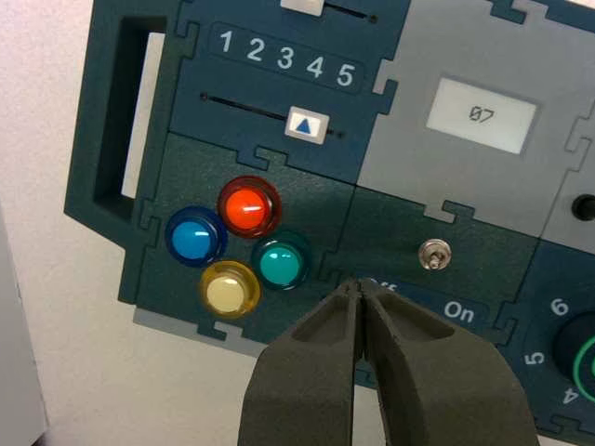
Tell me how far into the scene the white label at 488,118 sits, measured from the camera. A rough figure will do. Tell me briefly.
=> 8 inches from the camera.
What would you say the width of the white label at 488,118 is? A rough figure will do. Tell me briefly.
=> It's about 1 inch across.
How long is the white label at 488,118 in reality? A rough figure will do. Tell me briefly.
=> I'd put the white label at 488,118 at 2 inches.
